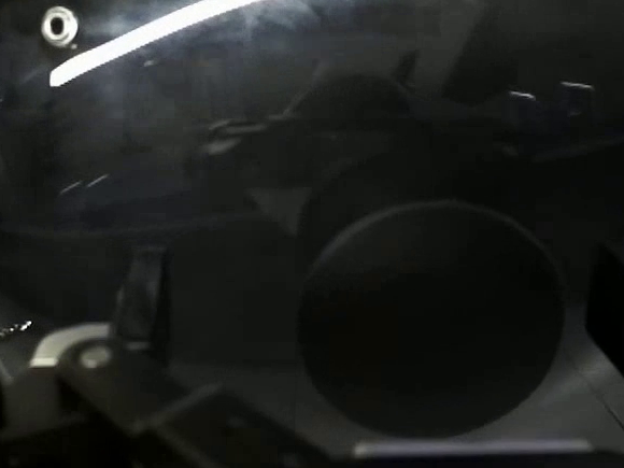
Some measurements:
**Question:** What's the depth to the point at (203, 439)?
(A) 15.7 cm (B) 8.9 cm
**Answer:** B

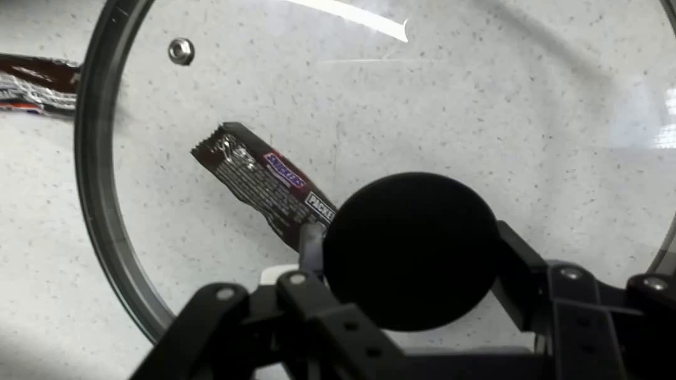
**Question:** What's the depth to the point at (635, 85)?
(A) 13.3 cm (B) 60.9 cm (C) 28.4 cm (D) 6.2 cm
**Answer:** C

